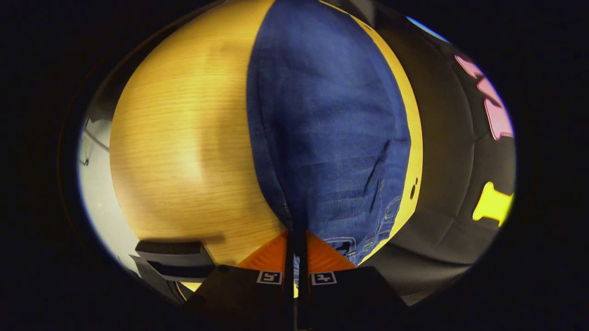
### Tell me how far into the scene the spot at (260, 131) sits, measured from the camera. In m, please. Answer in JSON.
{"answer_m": 0.102}

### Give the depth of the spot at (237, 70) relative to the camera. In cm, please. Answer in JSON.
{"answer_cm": 8.3}

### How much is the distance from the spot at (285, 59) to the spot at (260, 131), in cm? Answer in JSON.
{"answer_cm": 8.5}

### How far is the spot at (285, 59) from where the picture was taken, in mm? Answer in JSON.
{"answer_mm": 101}

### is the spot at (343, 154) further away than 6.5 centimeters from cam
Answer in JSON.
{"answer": true}

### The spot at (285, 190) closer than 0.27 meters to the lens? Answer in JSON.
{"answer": true}

